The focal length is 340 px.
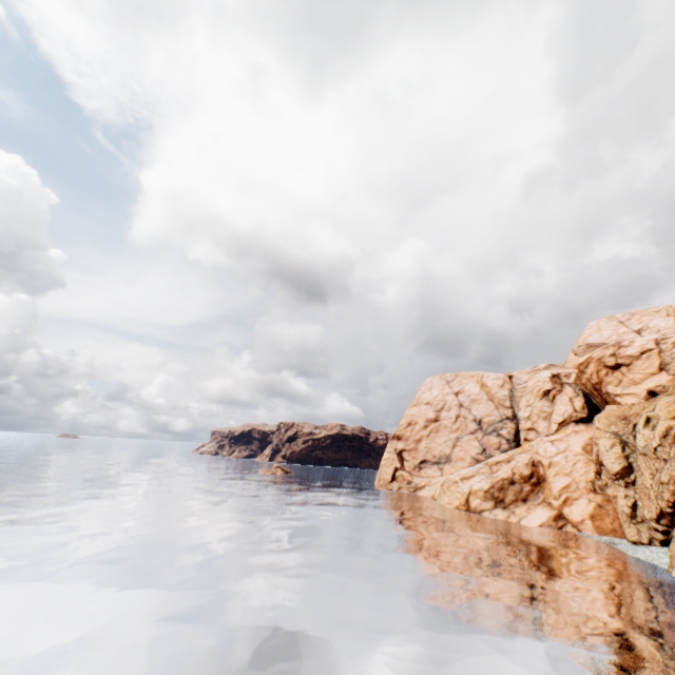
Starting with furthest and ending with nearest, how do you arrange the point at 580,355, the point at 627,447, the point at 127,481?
the point at 580,355, the point at 127,481, the point at 627,447

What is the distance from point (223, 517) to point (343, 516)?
43.9 feet

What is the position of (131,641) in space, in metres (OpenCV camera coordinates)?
(-8.07, 11.91, 13.21)

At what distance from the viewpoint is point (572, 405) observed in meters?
53.7

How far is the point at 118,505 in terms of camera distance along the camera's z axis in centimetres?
3691

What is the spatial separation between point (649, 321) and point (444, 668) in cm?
8461

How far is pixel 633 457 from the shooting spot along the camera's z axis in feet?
111

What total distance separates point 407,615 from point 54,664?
1440 centimetres

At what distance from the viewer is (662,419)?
33.0 metres

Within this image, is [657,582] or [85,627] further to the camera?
[657,582]

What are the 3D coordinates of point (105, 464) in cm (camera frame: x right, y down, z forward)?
(-5453, 2994, 7950)

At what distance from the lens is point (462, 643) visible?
47.8 ft

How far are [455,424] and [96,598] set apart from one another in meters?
72.4

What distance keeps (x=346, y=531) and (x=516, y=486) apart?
89.3 feet

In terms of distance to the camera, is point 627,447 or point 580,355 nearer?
point 627,447

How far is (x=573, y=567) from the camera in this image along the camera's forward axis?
84.7ft

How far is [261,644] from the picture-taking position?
44.4 ft

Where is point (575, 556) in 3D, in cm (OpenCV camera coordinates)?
(2045, 1881, 2902)

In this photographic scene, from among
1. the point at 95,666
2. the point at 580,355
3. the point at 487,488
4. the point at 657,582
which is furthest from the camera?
the point at 580,355

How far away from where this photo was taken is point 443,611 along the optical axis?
17.4 metres

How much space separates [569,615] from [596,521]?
27.6 meters

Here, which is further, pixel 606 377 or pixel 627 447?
pixel 606 377

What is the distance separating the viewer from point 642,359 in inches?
1918
